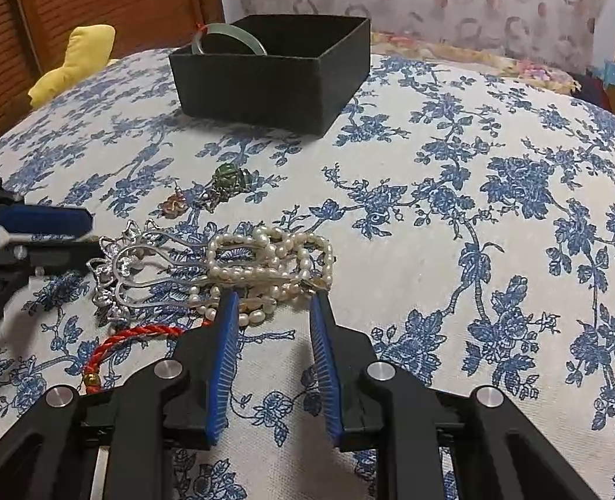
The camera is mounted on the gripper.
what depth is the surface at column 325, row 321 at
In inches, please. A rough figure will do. 4 inches.
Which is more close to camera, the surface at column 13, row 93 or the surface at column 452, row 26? The surface at column 13, row 93.
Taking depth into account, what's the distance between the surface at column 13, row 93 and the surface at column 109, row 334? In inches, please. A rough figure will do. 36 inches.
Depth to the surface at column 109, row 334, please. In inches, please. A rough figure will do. 6 inches.
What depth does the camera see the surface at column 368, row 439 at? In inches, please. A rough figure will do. 3 inches.
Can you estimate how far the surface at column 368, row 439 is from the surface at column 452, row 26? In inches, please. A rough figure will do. 84 inches.
